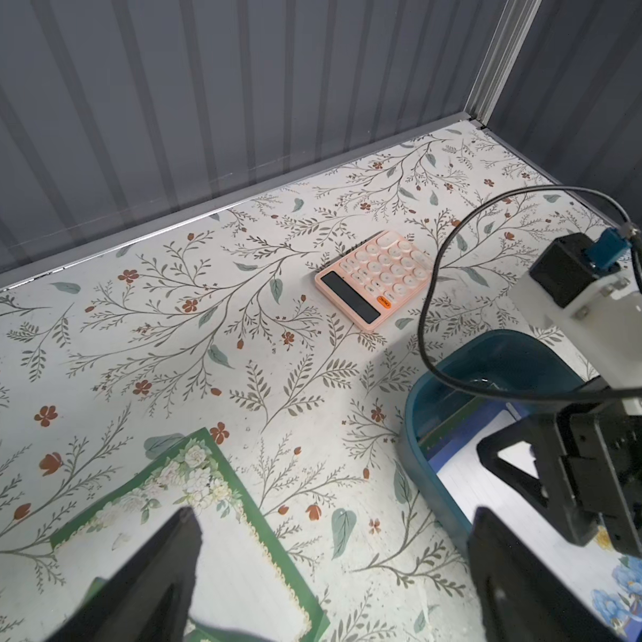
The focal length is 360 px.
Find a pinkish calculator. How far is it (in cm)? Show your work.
Location: (377, 277)
Edges: (355, 247), (400, 309)
Size in the image = sqrt((400 - 355)^2 + (309 - 247)^2) = 77 px
Physical size: about 8.9 cm
Depth = focal length * physical size / size in the image = 360 * 8.9 / 77 = 41.6 cm
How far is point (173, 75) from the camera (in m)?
0.360
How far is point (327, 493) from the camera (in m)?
0.293
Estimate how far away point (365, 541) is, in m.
0.278
